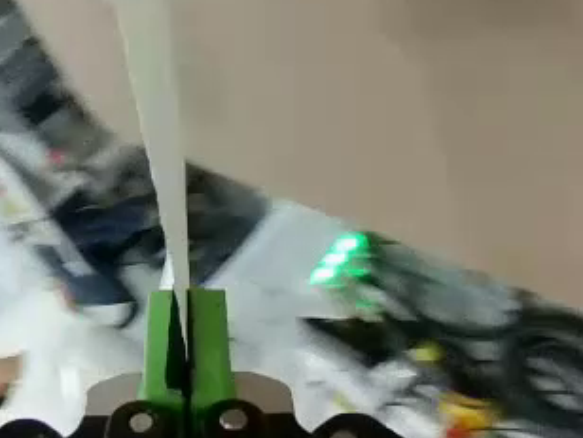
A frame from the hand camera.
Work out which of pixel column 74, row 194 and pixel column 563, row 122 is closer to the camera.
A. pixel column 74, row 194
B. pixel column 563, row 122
B.
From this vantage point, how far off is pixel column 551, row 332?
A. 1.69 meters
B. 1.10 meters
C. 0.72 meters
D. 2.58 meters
C.
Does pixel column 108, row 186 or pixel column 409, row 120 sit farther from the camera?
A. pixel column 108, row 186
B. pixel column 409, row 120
A.
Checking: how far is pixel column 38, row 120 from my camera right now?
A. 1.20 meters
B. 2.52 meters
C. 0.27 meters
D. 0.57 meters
B.
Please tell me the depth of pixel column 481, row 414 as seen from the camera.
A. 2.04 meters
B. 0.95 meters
B.
